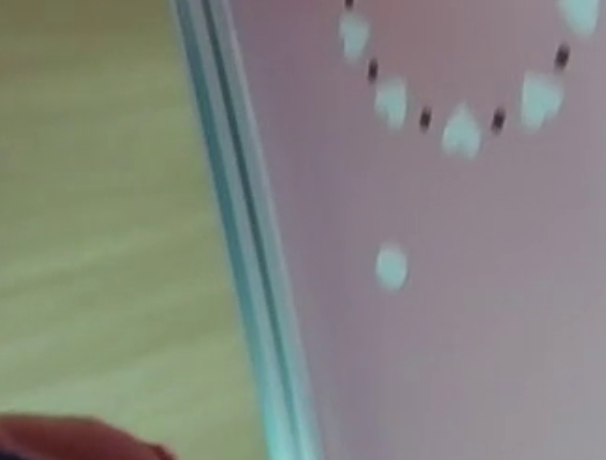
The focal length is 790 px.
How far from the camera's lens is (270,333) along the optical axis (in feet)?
1.501

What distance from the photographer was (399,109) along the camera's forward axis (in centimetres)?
42.6

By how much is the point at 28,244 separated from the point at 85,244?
2.9 cm

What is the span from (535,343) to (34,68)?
0.286 m

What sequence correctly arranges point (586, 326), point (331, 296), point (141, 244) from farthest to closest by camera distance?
1. point (331, 296)
2. point (141, 244)
3. point (586, 326)

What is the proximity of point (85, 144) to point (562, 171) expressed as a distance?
0.233 m

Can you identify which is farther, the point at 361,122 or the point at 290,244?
the point at 290,244

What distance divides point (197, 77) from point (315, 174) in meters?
0.094

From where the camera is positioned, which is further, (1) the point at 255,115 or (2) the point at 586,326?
(1) the point at 255,115

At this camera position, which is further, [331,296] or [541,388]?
[331,296]

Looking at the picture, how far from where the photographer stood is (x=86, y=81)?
0.382 meters

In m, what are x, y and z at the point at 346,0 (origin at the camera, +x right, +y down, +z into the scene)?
(0.027, -0.128, 0.436)

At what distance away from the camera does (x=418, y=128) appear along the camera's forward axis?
0.418 metres

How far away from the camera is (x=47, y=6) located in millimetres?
373

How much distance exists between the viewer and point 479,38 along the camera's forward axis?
1.240ft

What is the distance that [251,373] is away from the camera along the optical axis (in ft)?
1.394

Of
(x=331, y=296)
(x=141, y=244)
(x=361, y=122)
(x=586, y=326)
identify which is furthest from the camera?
(x=331, y=296)

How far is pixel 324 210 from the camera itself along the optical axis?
47.9 centimetres

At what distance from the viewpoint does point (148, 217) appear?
1.299 feet

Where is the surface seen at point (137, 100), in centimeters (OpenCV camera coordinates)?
(-8.5, -6.7, 40.0)

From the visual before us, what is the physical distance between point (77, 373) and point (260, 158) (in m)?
0.203

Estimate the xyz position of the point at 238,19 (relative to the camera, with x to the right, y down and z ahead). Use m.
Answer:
(-0.040, -0.136, 0.502)

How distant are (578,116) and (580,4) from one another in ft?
0.167
